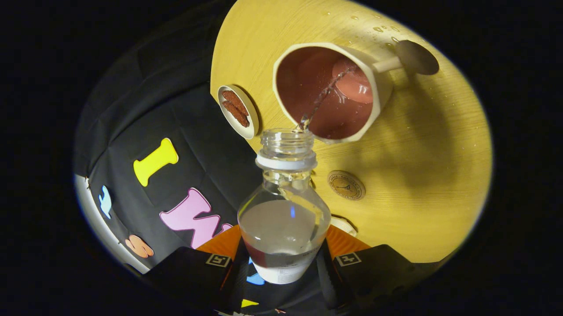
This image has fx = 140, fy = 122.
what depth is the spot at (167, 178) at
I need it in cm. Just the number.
52.0

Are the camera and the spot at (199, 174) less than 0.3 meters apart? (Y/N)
N

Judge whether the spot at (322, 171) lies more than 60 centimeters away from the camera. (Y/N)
N

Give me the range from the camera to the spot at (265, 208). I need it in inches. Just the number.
3.2

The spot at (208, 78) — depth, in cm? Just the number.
64.8

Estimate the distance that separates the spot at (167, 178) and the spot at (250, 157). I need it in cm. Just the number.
44.8

